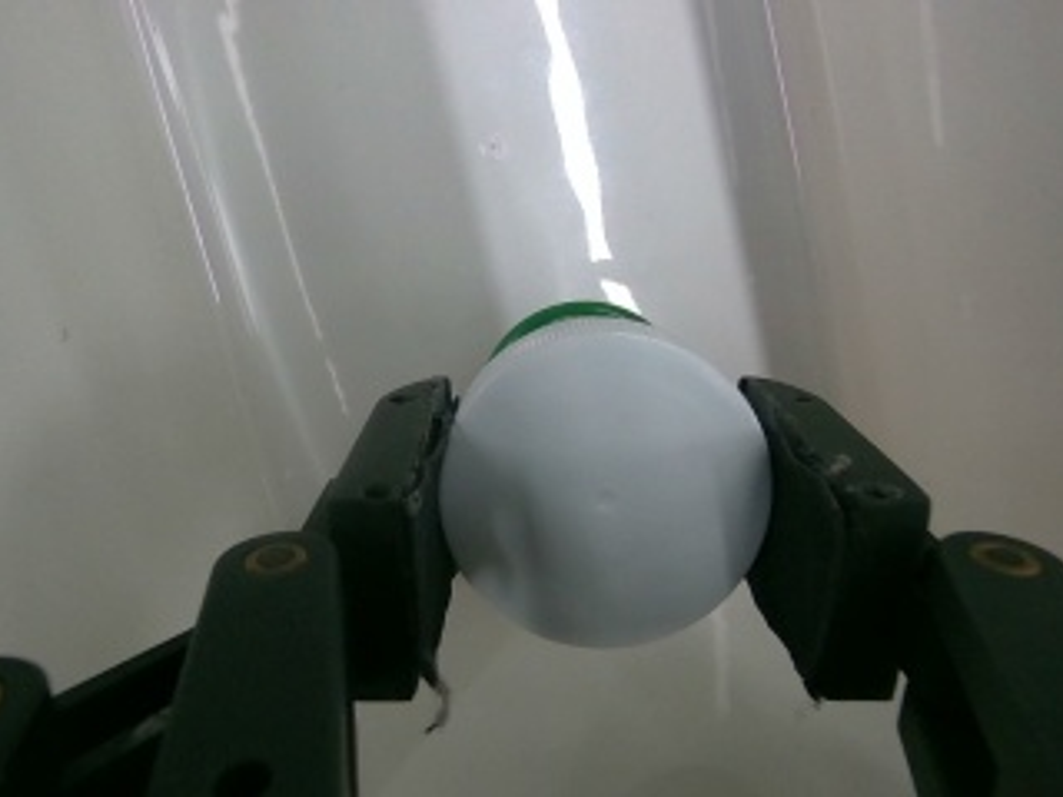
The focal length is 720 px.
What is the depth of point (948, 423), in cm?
19.9
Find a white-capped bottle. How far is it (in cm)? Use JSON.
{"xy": [599, 499], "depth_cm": 8.5}
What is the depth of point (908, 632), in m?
0.073
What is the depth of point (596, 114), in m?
0.179
